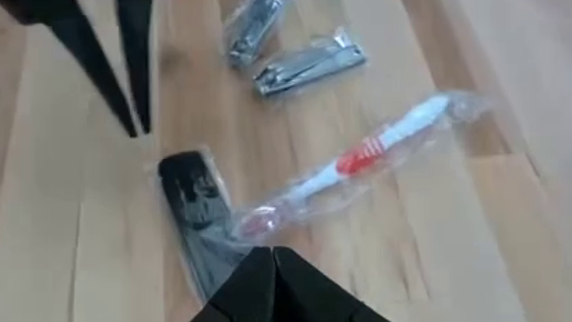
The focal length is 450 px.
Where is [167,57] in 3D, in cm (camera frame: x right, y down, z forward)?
(-7.8, -6.8, 29.1)

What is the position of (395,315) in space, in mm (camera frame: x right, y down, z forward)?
(53, 76, 222)

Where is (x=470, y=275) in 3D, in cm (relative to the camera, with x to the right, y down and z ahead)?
(9.3, 5.9, 23.8)

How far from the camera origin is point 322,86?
11.55 inches

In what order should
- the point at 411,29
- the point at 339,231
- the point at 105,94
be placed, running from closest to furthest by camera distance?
the point at 105,94
the point at 339,231
the point at 411,29

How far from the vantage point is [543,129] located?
0.971 feet

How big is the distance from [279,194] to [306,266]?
0.511 ft

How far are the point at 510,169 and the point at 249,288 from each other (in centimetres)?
24.0

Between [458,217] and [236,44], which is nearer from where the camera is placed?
[458,217]

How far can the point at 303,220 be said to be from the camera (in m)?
0.242

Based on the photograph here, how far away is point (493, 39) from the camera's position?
335 mm

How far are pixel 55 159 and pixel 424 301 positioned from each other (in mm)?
211

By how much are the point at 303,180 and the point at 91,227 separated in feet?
0.385

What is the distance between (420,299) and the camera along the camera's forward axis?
0.228 m

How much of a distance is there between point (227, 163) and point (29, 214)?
0.363 ft

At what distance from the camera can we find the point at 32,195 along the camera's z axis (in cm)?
22.8

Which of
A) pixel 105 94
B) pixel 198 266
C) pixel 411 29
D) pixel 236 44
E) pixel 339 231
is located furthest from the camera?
pixel 411 29

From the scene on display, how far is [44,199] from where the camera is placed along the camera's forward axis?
22.8 cm

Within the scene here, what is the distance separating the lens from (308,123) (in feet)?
0.908

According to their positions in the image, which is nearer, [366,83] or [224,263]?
[224,263]

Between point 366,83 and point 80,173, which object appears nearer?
point 80,173

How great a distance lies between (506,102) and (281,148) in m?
0.149

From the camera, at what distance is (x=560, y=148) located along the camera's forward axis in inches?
11.39
